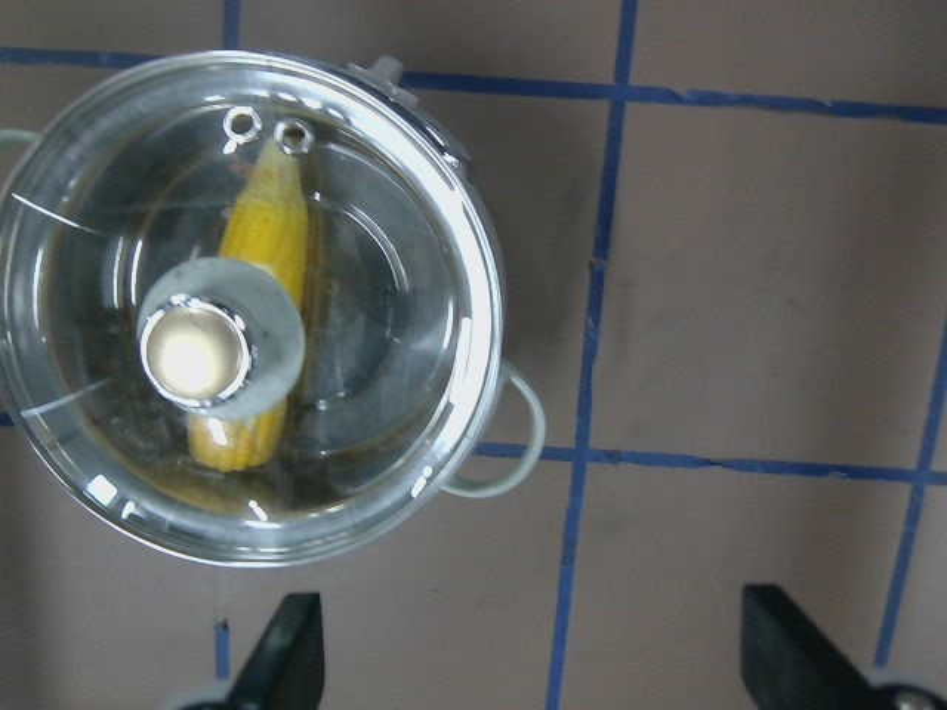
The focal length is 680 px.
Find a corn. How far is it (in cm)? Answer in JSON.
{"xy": [265, 221], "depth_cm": 36.3}
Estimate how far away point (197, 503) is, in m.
0.354
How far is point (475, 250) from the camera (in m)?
0.319
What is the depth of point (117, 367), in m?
0.360
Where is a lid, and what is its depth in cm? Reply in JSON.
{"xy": [369, 295], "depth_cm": 41.5}
